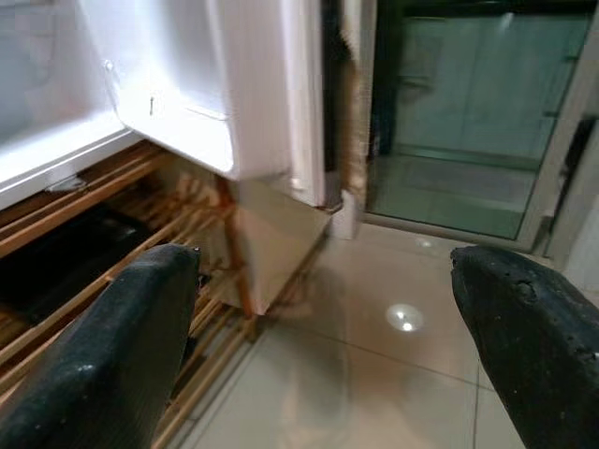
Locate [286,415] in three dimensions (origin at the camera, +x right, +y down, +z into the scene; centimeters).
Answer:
(-2.5, 44.3, 85.2)

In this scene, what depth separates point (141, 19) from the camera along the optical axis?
1.620 ft

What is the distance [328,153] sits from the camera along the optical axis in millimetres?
362

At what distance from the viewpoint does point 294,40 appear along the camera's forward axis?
12.53 inches

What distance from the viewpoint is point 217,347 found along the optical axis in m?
0.938

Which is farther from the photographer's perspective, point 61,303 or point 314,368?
point 314,368

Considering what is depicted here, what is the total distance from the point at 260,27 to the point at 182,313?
28.8 centimetres

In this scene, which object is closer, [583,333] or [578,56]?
[583,333]

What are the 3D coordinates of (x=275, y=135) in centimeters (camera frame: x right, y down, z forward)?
(-2.1, -8.0, 35.8)

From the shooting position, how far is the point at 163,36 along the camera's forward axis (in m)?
0.489

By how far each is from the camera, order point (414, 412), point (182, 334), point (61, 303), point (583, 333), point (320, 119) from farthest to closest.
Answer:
point (414, 412), point (61, 303), point (320, 119), point (182, 334), point (583, 333)

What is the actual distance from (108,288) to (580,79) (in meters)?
1.205

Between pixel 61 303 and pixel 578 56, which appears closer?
pixel 61 303

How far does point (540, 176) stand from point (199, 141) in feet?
3.417

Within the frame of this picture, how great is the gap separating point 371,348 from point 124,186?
0.716 meters

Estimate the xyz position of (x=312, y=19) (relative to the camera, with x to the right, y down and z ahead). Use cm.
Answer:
(1.1, -16.1, 30.3)

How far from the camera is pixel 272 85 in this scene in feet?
1.104

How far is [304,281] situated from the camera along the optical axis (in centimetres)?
119.7

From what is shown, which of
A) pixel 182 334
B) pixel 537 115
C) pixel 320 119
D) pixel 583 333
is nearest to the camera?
pixel 583 333

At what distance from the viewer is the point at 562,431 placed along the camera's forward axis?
6.3 cm

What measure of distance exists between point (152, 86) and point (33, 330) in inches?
14.71

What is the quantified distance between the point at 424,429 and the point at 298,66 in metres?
0.807

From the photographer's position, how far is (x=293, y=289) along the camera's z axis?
116.6 centimetres
